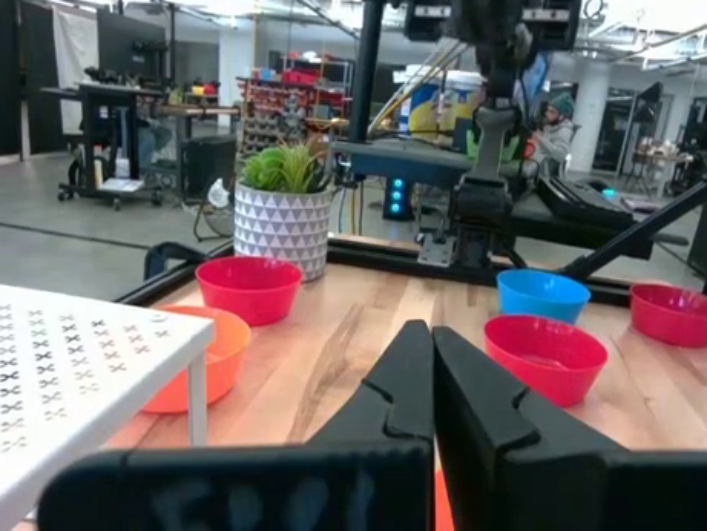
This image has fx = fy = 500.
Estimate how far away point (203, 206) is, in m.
3.324
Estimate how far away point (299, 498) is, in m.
0.036
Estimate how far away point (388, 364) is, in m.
0.084
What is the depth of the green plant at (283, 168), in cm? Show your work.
True span ≈ 12.2 cm
Edge pixels: (244, 168), (324, 168)
Span in the image = 324 - 244 = 80 px
Distance from the camera = focal length × true span / span in the image = 500 × 12.2 / 80 = 76.2 cm
